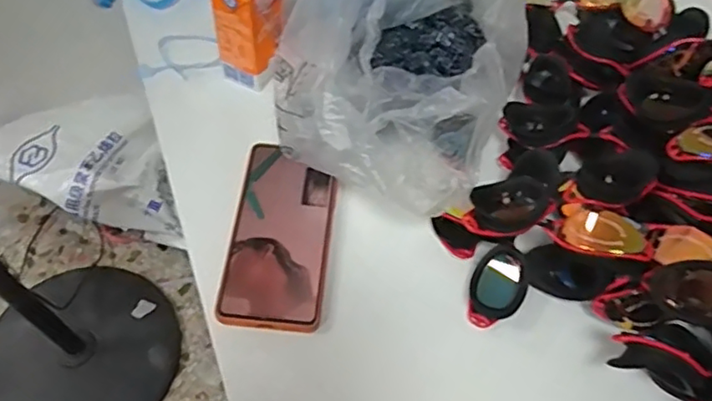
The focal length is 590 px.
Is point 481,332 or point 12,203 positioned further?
point 12,203

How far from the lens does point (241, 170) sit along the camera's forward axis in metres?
0.502

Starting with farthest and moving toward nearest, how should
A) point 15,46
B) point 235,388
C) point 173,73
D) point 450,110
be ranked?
point 15,46 > point 173,73 > point 450,110 > point 235,388

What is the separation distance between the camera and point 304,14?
0.461m

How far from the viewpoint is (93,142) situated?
1.075 m

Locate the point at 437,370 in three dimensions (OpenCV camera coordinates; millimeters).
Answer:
(59, 122, 424)

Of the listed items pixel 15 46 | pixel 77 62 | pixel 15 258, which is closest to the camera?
pixel 15 46

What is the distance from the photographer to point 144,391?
114.9 cm

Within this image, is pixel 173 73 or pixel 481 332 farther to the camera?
pixel 173 73

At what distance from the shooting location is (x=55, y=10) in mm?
1054

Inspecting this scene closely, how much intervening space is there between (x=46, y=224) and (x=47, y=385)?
1.331 feet

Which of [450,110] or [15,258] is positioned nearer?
[450,110]

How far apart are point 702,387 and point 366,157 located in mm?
272

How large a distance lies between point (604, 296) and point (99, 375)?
1.012 meters

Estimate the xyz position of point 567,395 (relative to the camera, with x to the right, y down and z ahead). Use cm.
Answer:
(15.1, 13.9, 42.0)

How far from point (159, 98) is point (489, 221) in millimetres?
335

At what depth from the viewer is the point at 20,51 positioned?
104.2cm

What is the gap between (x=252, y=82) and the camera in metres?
0.558

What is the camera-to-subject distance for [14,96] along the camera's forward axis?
1.089m

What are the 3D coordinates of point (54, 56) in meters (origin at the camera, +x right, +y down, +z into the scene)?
(-0.568, -0.272, 1.109)

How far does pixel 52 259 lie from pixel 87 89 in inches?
15.60

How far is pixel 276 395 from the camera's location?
40.8cm

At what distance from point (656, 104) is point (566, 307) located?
0.596 feet
